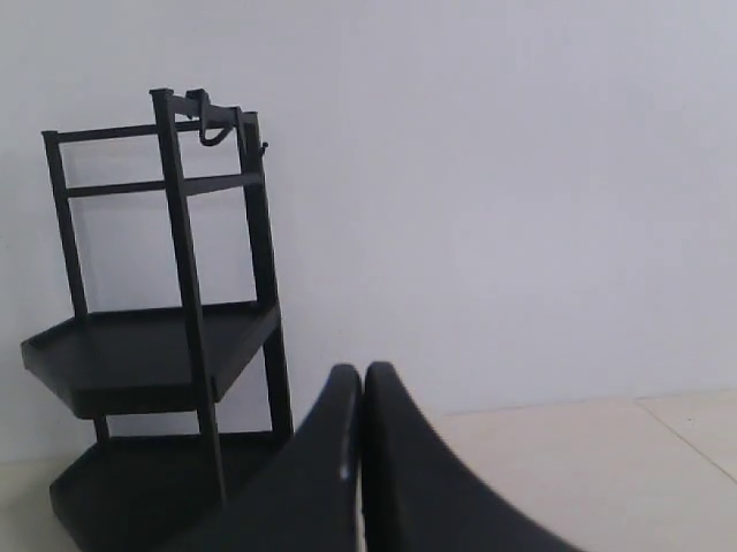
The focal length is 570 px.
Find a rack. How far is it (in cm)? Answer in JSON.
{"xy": [146, 361], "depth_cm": 47.6}
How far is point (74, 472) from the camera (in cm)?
61.1
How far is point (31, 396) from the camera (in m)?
0.679
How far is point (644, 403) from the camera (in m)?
0.698
